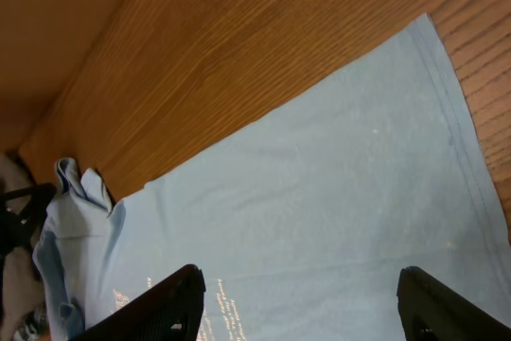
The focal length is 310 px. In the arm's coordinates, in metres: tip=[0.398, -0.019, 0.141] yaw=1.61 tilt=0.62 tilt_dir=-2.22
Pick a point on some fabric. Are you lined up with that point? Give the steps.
Fabric: at (342, 194)
Where the gripper would land if lowered straight down: (399, 209)
Gap right in the image ≈ -0.045 m
Gap up in the image ≈ 0.008 m
Image right, in the arm's axes = (cos(yaw), sin(yaw)) = (cos(1.61), sin(1.61)) = (-0.039, 0.999)
Image up, in the arm's axes = (-sin(yaw), cos(yaw)) = (-0.999, -0.039)
Move = gap right × image right + gap up × image up = -0.045 × (-0.039, 0.999) + 0.008 × (-0.999, -0.039) = (-0.006, -0.045) m
Goal = tip + move = (0.398, -0.019) + (-0.006, -0.045) = (0.392, -0.064) m
Distance to move = √((-0.006)² + (-0.045)²) = 0.045 m
Lined up (within 0.02 m)? 0.045 ≥ 0.02, so no
